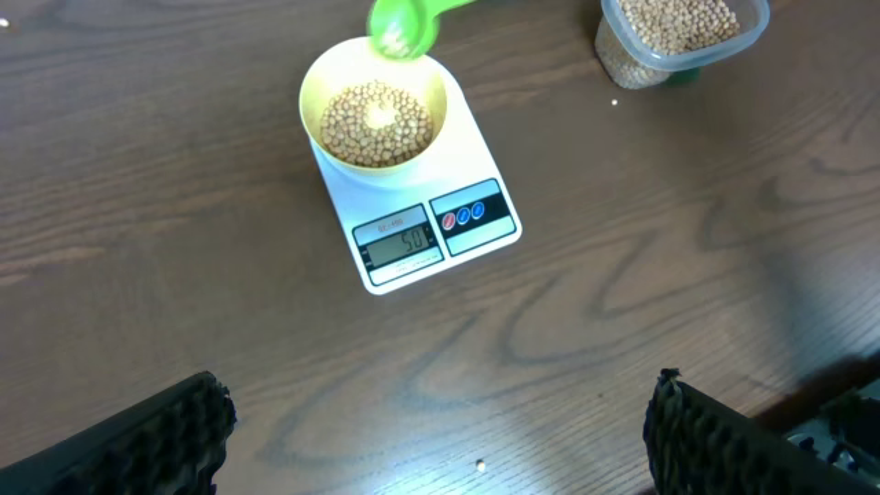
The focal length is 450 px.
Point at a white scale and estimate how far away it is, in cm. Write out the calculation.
Position in the image: (426, 220)
Edge pixels: (337, 213), (489, 151)
Apparent span = √((489 - 337)² + (213 - 151)²) = 164 px
True span ≈ 15.1 cm
Distance = focal length · true span / apparent span = 450 · 15.1 / 164 = 41.4 cm
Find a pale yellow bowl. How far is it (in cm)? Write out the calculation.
Position in the image: (349, 66)
Edge pixels: (301, 86), (440, 130)
Apparent span = √((440 - 301)² + (130 - 86)²) = 146 px
True span ≈ 11.8 cm
Distance = focal length · true span / apparent span = 450 · 11.8 / 146 = 36.4 cm
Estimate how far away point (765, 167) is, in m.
0.474
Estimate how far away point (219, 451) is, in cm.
9.2
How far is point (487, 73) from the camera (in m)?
0.467
